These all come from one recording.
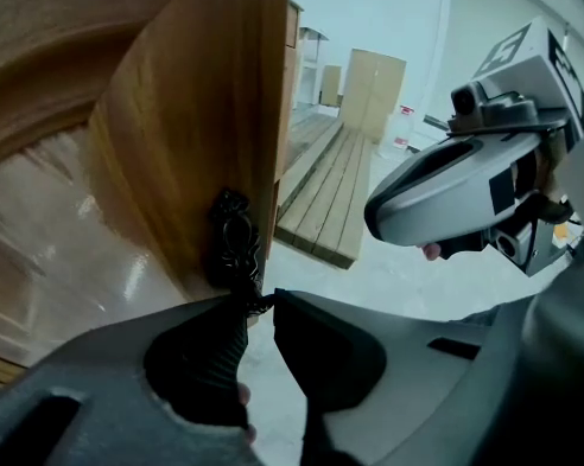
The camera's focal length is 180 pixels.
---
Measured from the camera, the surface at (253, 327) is 53.4 cm away.
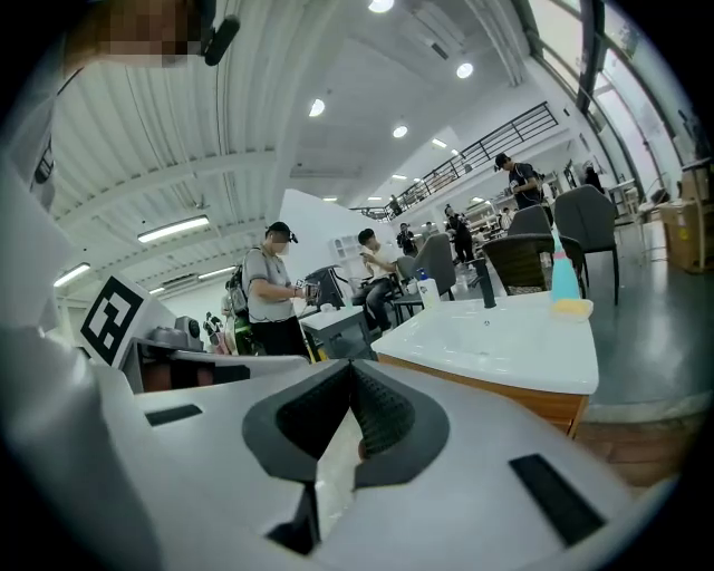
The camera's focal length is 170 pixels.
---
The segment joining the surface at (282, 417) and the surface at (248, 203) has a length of 342.4 cm.
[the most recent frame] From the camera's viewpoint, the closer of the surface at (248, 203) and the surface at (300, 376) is the surface at (300, 376).
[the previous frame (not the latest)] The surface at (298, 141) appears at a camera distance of 107.9 cm.
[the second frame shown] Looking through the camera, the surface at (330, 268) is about 290.8 cm away.
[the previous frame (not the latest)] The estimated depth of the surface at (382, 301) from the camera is 66.3 cm.
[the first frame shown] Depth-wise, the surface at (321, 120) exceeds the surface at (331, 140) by 30.6 cm.
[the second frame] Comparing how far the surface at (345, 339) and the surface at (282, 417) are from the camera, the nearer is the surface at (282, 417).
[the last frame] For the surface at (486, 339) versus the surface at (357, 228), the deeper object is the surface at (357, 228).
